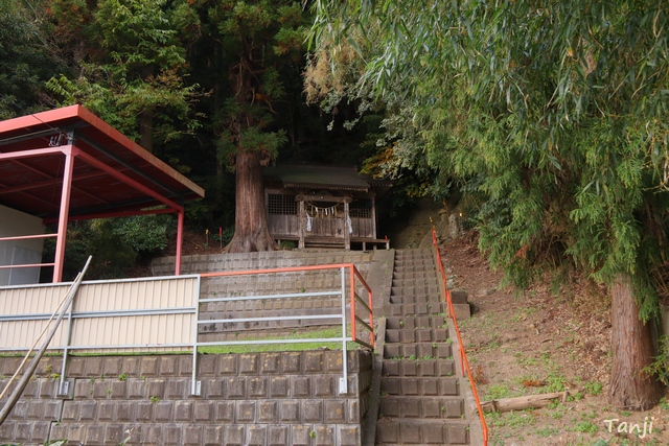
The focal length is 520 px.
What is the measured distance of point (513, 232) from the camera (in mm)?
6852

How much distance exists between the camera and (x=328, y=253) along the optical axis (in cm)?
1480

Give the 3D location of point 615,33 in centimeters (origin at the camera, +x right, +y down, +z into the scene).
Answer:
(261, -176, 481)

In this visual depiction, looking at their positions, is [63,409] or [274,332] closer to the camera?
[63,409]

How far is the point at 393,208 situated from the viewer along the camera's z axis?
2195cm

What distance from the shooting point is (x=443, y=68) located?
5.62 m

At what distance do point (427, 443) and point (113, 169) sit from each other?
6.35 metres

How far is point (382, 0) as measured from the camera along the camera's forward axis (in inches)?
194

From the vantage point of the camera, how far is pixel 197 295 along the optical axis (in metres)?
6.08

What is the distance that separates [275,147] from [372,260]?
5.17 meters

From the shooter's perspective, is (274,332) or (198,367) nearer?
(198,367)

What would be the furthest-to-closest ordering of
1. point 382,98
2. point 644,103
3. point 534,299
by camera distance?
point 382,98 → point 534,299 → point 644,103

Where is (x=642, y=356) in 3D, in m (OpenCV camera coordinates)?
(3.88, 1.68, 6.51)

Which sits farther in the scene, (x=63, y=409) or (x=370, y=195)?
(x=370, y=195)

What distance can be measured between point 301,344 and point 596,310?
496cm

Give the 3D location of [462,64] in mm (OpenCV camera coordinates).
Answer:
(1299, -1612, 5242)

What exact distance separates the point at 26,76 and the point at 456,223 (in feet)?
46.9

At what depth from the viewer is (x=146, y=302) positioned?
6.31 meters

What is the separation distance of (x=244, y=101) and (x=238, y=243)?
15.8ft

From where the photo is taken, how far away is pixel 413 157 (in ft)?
44.7

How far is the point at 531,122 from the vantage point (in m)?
5.33

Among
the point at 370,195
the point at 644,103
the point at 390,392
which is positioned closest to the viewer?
the point at 644,103

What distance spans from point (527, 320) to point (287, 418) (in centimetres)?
570
